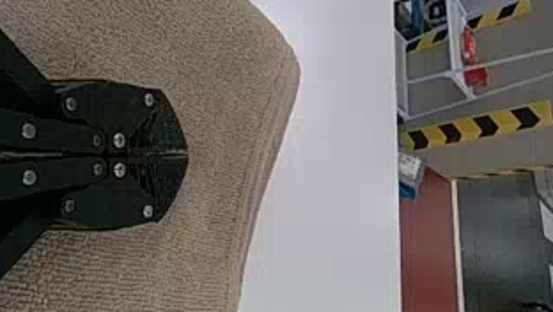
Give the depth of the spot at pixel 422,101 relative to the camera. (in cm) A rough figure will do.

Looks like 218 centimetres.

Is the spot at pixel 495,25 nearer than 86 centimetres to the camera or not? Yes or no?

No

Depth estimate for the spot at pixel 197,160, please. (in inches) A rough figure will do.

Its depth is about 9 inches.

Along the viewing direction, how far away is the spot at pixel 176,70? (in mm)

Somewhere near 222 millimetres.

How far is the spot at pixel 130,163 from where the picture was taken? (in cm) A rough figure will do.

About 18 centimetres from the camera.

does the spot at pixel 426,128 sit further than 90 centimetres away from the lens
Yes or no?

Yes

